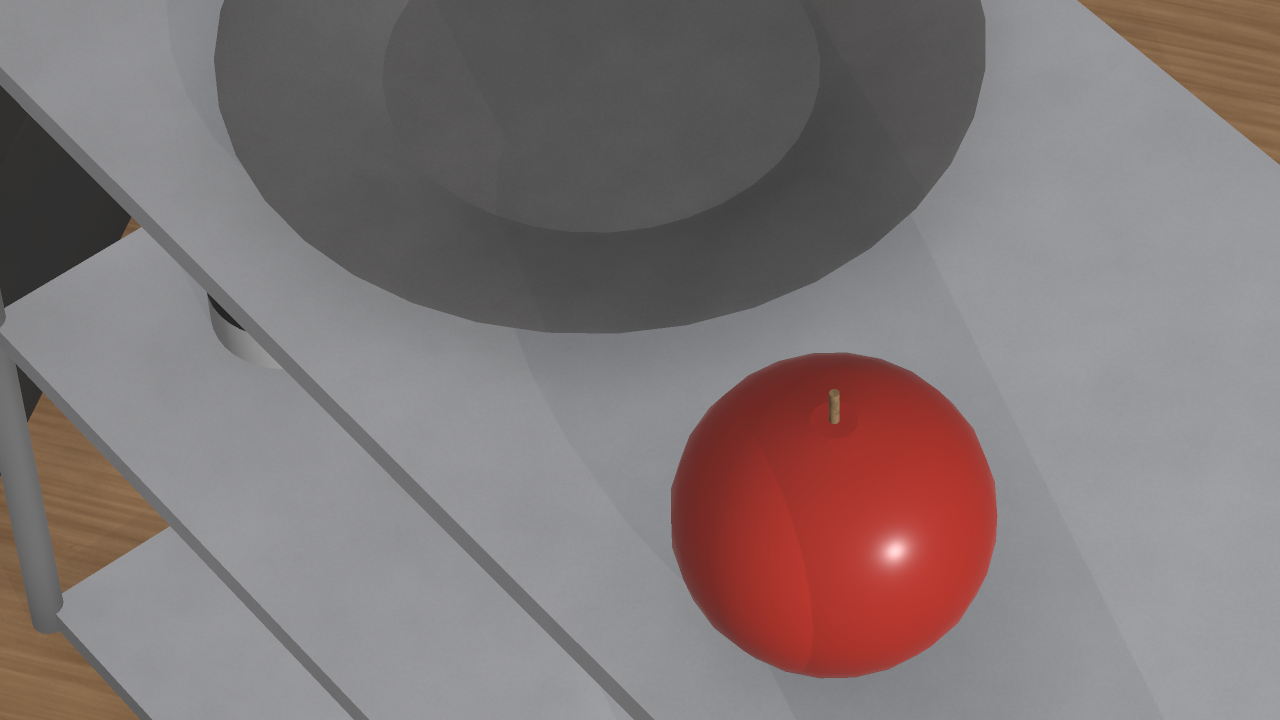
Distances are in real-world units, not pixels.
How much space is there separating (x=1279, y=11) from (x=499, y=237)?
55.1 centimetres

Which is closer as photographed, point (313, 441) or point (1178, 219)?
point (1178, 219)

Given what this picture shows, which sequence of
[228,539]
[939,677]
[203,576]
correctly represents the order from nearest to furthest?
[939,677] → [228,539] → [203,576]

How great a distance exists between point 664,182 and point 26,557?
0.35 metres

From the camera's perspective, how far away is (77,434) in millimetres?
1599

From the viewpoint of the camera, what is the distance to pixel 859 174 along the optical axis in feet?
4.09

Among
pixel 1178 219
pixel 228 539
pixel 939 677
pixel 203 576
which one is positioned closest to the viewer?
pixel 939 677

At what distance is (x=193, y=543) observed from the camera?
1379 mm

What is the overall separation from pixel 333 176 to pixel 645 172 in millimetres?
84

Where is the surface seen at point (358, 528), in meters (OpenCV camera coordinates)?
(-0.083, 0.050, 1.374)

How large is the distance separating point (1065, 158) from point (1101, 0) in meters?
0.46

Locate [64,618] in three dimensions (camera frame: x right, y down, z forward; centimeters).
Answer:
(-18.9, 8.5, 153.8)

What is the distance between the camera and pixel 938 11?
1282 mm

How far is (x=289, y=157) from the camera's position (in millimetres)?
1254

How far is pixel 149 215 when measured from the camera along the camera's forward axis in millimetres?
1260

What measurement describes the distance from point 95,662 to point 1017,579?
0.45 meters

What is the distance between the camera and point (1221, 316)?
1228 millimetres

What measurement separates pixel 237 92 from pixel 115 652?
316mm

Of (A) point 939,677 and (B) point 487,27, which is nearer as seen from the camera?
(A) point 939,677

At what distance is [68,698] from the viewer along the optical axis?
1528 millimetres

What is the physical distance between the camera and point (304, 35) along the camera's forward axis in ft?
4.22

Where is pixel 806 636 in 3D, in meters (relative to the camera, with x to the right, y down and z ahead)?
(0.040, 0.066, 1.115)
